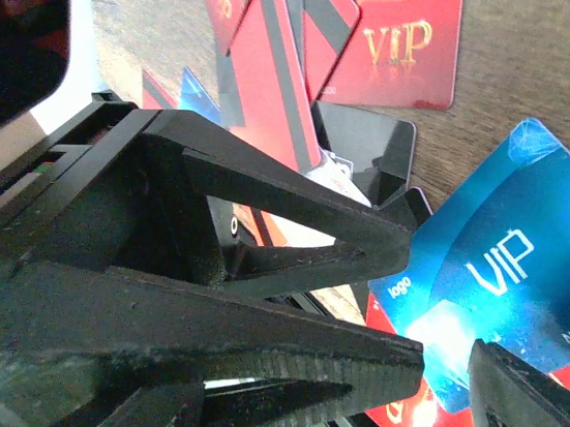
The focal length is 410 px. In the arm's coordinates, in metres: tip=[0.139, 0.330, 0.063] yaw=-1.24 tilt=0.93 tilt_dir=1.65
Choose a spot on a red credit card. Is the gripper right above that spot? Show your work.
Red credit card: pixel (398, 58)
Where the gripper would land: (335, 366)
Offset right in the image ≈ -0.030 m (measured parallel to the ground, though from here the point appears right of the landing spot)
Offset up in the image ≈ 0.077 m
Image right, in the arm's axes = (cos(yaw), sin(yaw)) = (cos(-1.24), sin(-1.24)) = (0.325, -0.946)
Image up, in the arm's axes = (-sin(yaw), cos(yaw)) = (0.946, 0.325)
Move = offset right × image right + offset up × image up = -0.030 × (0.325, -0.946) + 0.077 × (0.946, 0.325) = (0.063, 0.053) m
New position = tip + move = (0.139, 0.330) + (0.063, 0.053) = (0.202, 0.383) m
Length of the move = √(0.063² + 0.053²) = 0.082 m
Lined up (within 0.02 m)? 0.082 ≥ 0.02, so no
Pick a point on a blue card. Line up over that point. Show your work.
Blue card: pixel (532, 262)
Where the gripper would land: (335, 366)
Offset right in the image ≈ 0.019 m
Offset up in the image ≈ 0.021 m
Image right, in the arm's axes = (cos(yaw), sin(yaw)) = (cos(-1.24), sin(-1.24)) = (0.325, -0.946)
Image up, in the arm's axes = (-sin(yaw), cos(yaw)) = (0.946, 0.325)
Move = offset right × image right + offset up × image up = 0.019 × (0.325, -0.946) + 0.021 × (0.946, 0.325) = (0.026, -0.011) m
New position = tip + move = (0.139, 0.330) + (0.026, -0.011) = (0.165, 0.319) m
Length of the move = √(0.026² + (-0.011)²) = 0.028 m
Lined up before moving (within 0.02 m)? 0.028 ≥ 0.02, so no
